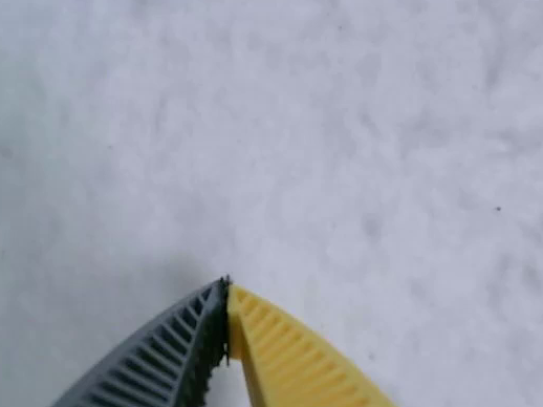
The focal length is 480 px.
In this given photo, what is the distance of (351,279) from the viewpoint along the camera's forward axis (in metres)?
0.13

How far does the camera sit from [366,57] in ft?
0.44

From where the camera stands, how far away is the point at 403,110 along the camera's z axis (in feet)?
0.43

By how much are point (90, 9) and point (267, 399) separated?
0.399ft

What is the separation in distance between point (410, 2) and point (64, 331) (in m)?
0.13

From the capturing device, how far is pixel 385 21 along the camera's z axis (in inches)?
5.29

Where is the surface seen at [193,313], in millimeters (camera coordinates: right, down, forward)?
(-18, 25, 109)

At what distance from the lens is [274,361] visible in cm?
9.7

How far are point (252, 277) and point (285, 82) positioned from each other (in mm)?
56

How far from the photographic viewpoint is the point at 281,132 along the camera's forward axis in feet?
0.44

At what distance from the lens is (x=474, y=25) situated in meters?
0.13

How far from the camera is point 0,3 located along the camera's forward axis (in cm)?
14.5

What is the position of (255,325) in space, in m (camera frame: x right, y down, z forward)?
(-0.004, 0.028, 0.108)

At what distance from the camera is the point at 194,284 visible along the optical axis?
13.2 centimetres

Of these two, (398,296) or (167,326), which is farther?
(398,296)

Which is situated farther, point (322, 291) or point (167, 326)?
point (322, 291)

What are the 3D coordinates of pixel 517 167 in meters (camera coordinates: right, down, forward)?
(0.064, -0.009, 0.130)

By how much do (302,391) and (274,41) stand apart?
3.74 inches

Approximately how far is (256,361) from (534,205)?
0.08 metres
